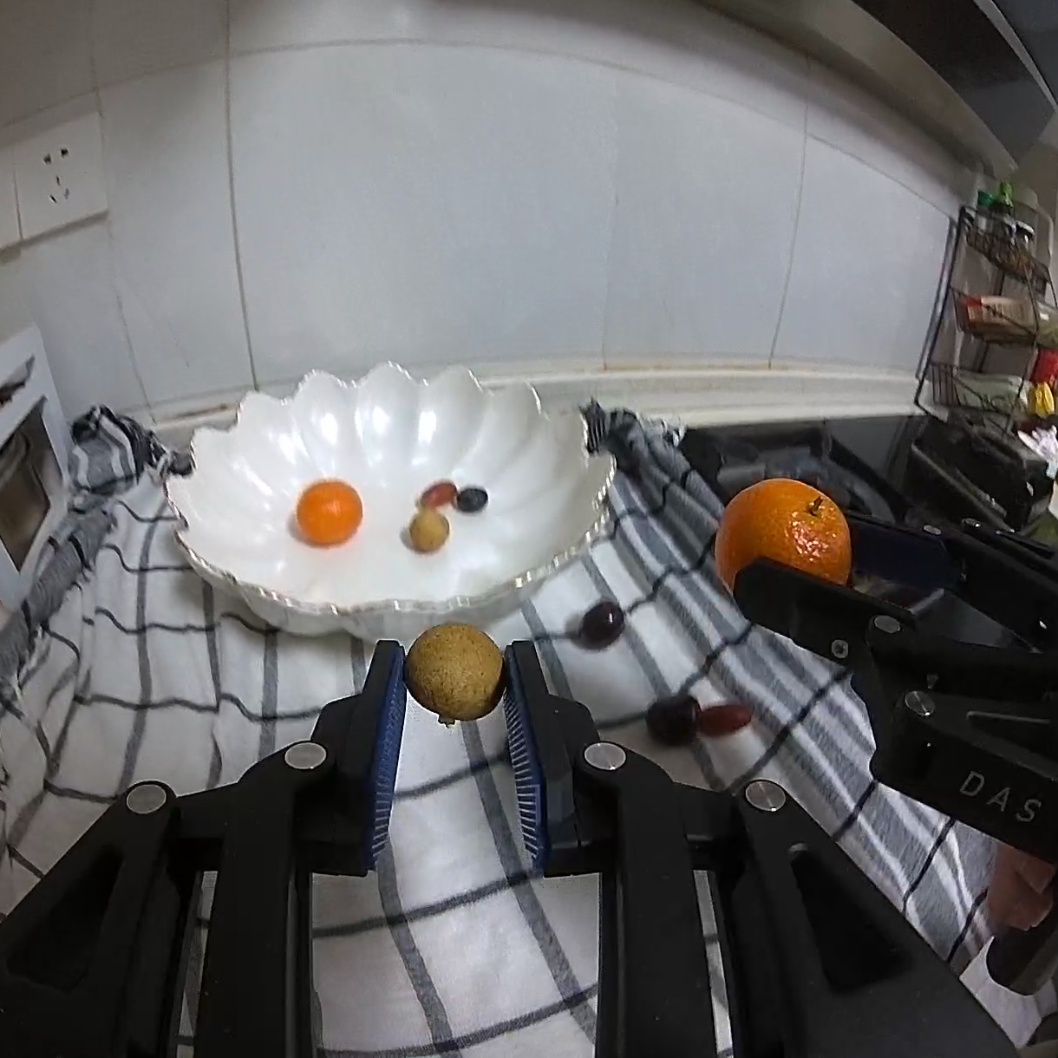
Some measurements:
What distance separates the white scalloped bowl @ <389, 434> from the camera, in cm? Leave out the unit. 43.9
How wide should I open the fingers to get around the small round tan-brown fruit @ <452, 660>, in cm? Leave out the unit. 2.1
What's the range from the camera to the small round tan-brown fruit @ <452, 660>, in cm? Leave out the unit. 10.9
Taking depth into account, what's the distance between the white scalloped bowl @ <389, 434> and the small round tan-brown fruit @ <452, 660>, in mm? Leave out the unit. 349
